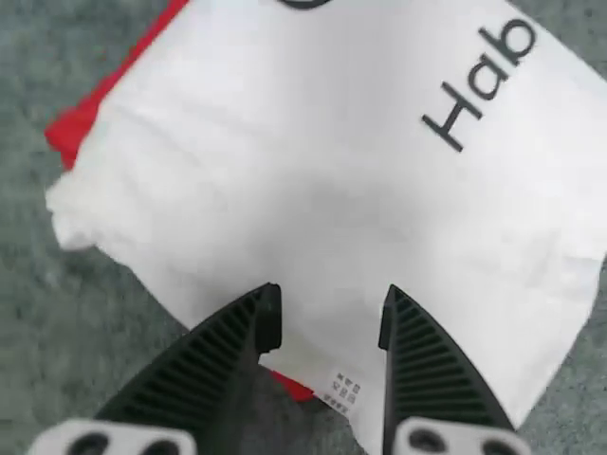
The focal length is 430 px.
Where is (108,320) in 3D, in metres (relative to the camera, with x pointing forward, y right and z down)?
(0.188, -0.083, 0.043)

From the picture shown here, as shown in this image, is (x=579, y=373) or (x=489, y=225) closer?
(x=489, y=225)

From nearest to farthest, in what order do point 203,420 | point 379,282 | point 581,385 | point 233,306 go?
point 203,420 → point 233,306 → point 379,282 → point 581,385

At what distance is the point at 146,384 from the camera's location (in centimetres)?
8.7

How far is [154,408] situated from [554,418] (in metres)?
0.21

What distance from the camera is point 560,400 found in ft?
0.71

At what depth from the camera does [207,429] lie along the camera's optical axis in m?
0.08

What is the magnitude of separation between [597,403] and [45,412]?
264mm

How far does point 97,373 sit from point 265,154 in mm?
121

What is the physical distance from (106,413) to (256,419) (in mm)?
129

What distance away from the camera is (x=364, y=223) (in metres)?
0.17

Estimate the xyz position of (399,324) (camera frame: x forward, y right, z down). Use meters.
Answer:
(0.109, 0.025, 0.026)

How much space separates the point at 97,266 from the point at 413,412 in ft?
0.51

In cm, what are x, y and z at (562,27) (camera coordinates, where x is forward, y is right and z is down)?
(23.0, 14.1, -10.5)

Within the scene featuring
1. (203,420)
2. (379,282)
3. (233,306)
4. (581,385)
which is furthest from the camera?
(581,385)

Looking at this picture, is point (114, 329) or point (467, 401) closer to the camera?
point (467, 401)

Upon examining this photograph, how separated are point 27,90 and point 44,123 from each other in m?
0.02

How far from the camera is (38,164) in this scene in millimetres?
187

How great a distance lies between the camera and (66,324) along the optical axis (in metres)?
0.19

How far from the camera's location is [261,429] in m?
0.20

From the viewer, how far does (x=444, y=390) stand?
86 mm

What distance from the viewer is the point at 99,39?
0.19 meters

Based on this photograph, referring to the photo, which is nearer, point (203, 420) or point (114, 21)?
point (203, 420)
